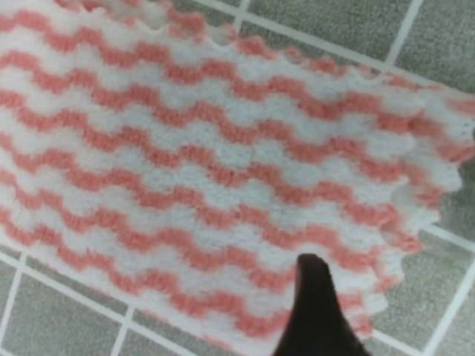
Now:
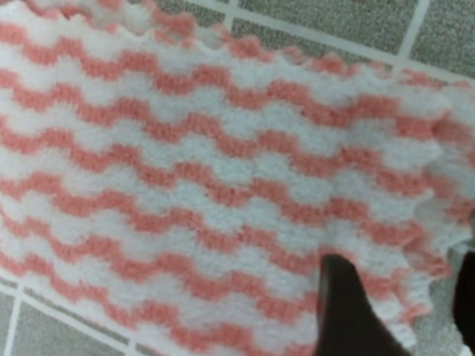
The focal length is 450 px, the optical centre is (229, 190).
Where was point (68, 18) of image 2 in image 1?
[90, 11]
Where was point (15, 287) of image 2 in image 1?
[18, 259]
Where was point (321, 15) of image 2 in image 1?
[321, 25]
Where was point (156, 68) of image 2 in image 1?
[169, 59]
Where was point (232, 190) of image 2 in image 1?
[232, 172]
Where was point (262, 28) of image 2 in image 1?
[268, 31]
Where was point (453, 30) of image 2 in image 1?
[432, 44]
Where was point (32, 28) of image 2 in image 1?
[54, 17]
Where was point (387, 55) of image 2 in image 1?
[375, 61]
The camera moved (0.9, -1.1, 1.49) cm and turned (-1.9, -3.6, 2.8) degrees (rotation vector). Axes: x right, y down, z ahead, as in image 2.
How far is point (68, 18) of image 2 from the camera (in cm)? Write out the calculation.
In image 1: (90, 11)
Lens distortion: small
Without the rotation = (90, 11) rotated by (1.9, 3.6, -2.8) degrees = (110, 3)
Disparity in x = 110 − 68 = 42 px
Pixels from centre = 110 − 229 = -119 px
Depth = (focal length × move right − pixels from centre × move ahead) ÷ disparity = (450 × 0.9 − (-119) × 1.49) ÷ 42 = (405 − (-177.31)) ÷ 42 = 582.31 ÷ 42 = 13.9 cm
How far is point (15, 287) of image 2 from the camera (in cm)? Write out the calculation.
In image 1: (18, 259)
Lens distortion: small
Without the rotation = (18, 259) rotated by (1.9, 3.6, -2.8) degrees = (56, 251)
Disparity in x = 56 − 15 = 41 px
Pixels from centre = 56 − 229 = -173 px
Depth = (focal length × move right − pixels from centre × move ahead) ÷ disparity = (450 × 0.9 − (-173) × 1.49) ÷ 41 = (405 − (-257.77)) ÷ 41 = 662.77 ÷ 41 = 16.2 cm
